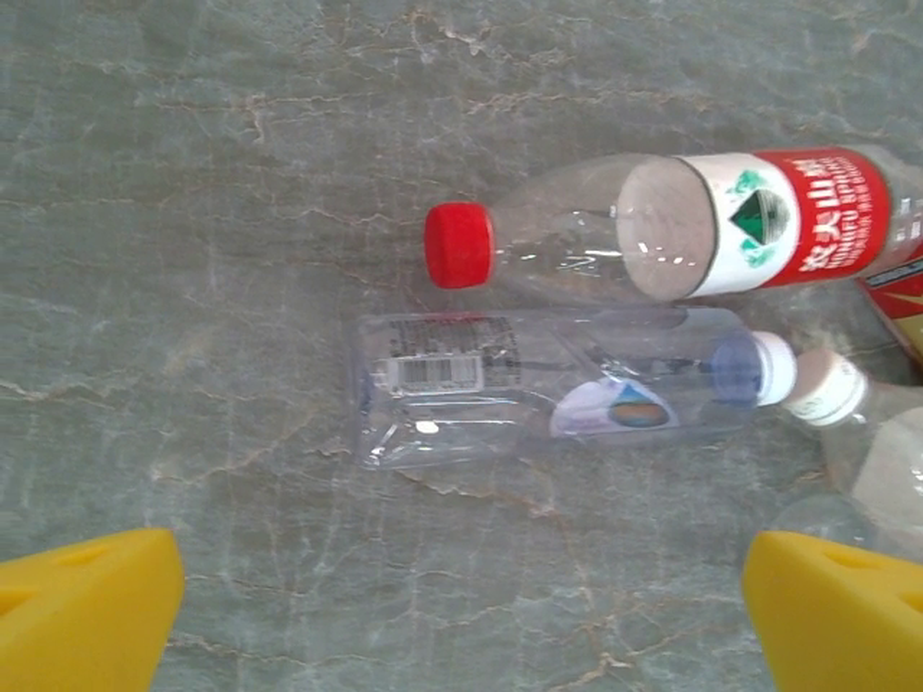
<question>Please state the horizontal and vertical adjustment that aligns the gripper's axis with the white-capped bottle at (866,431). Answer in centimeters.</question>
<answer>Right: 17.1 centimeters, down: 6.4 centimeters.</answer>
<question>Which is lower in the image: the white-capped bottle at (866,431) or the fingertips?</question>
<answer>The fingertips.</answer>
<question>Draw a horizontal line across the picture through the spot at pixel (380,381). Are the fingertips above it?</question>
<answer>No.</answer>
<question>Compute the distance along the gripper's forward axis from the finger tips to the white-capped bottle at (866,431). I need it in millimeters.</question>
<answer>Approximately 132 millimeters.</answer>
